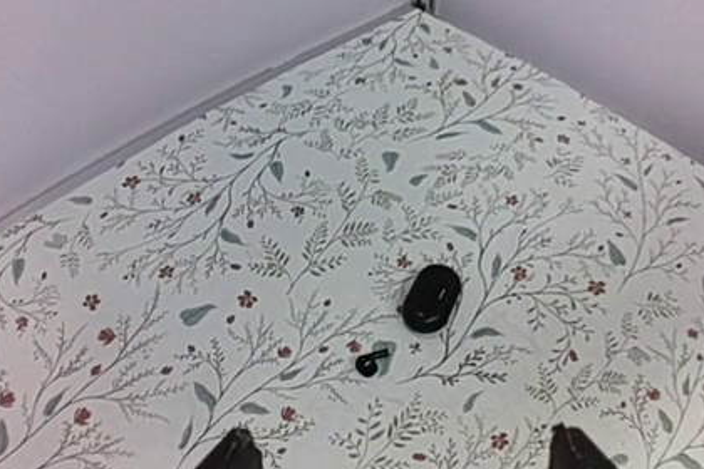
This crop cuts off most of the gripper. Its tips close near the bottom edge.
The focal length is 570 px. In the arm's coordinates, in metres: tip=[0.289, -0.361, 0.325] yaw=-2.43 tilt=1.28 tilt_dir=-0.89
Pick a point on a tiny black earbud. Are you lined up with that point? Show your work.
Tiny black earbud: at (366, 362)
Where the gripper would land if lowered vertically: below the picture
Gap right in the picture ≈ 0.002 m
Gap up in the picture ≈ 0.180 m
Picture right, in the arm's axes = (cos(yaw), sin(yaw)) = (cos(-2.43), sin(-2.43)) = (-0.757, -0.653)
Picture up, in the arm's axes = (-sin(yaw), cos(yaw)) = (0.653, -0.757)
Move = gap right × picture right + gap up × picture up = 0.002 × (-0.757, -0.653) + 0.180 × (0.653, -0.757) = (0.116, -0.138) m
Target = tip + move = (0.289, -0.361) + (0.116, -0.138) = (0.405, -0.499) m
Length of the move = √(0.116² + (-0.138)²) = 0.180 m
Lined up (within 0.02 m)? 0.180 ≥ 0.02, so no
